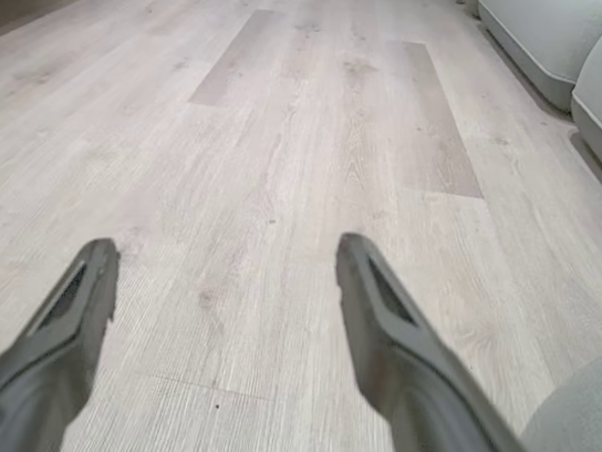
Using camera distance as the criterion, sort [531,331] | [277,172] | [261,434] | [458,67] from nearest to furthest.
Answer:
[261,434]
[531,331]
[277,172]
[458,67]

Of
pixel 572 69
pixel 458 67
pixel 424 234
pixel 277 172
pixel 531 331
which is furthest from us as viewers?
pixel 458 67

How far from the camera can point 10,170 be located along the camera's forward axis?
3.669 feet

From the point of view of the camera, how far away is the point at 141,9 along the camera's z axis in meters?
2.374

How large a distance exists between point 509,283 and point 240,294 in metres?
0.471

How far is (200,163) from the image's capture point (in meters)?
1.243

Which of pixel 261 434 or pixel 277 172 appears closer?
pixel 261 434

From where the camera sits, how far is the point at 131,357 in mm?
764

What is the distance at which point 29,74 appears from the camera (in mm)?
1573

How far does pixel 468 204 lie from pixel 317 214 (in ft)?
1.114

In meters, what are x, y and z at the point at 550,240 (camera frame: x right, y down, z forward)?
(0.476, 0.025, 1.156)

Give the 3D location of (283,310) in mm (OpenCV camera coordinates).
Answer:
(-29, 132, 889)

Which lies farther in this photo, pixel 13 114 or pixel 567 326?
pixel 13 114

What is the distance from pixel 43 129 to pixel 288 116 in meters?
0.653

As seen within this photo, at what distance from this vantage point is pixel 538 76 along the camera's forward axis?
179.2cm

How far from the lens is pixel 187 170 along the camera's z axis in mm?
1218

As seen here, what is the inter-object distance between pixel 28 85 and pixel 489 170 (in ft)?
4.182

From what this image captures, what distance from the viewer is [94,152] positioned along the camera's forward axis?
122.5 centimetres

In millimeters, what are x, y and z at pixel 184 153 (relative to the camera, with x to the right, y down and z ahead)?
(-276, -169, 1281)

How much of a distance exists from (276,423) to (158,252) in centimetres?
38.0

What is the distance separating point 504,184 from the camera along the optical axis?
4.406 feet

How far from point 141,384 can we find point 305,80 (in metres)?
1.302

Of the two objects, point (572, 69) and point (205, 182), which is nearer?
point (205, 182)
